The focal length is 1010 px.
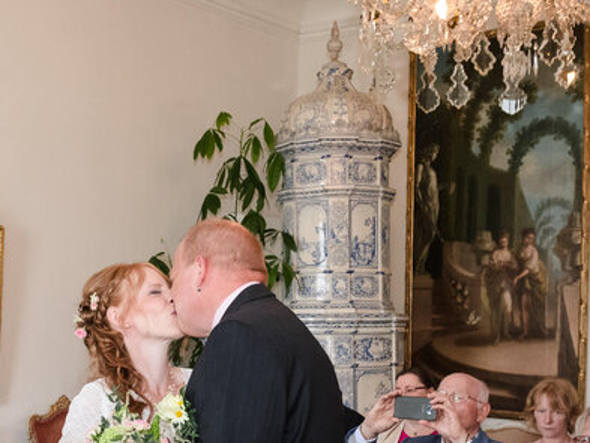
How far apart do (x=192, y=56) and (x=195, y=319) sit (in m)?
6.29

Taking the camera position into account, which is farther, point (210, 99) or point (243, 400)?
point (210, 99)

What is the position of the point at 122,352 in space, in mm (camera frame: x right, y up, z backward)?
(-536, -404, -3077)

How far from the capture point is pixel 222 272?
8.29ft

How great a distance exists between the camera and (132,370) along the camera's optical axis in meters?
3.04

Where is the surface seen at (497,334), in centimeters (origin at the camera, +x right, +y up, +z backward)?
(166, -94, -851)

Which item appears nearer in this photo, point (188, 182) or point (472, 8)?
point (472, 8)

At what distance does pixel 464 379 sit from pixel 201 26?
16.9ft

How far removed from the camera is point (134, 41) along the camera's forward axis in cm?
807

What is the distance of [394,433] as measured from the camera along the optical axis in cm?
511

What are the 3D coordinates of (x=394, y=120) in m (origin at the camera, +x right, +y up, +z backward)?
(0.86, 0.87, -9.24)

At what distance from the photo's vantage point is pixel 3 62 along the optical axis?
6993 millimetres

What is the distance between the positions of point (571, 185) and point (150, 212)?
11.0 feet

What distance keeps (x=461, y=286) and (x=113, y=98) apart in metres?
3.31

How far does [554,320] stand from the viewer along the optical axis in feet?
27.1

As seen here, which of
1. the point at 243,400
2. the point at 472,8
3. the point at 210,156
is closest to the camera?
the point at 243,400

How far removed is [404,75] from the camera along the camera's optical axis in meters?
9.20

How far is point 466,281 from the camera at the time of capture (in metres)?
8.73

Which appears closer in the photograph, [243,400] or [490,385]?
[243,400]

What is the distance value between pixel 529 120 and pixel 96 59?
3.52m

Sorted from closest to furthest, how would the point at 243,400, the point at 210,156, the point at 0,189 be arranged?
the point at 243,400, the point at 0,189, the point at 210,156

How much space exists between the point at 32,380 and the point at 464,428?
402 cm

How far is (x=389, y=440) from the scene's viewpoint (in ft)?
16.7
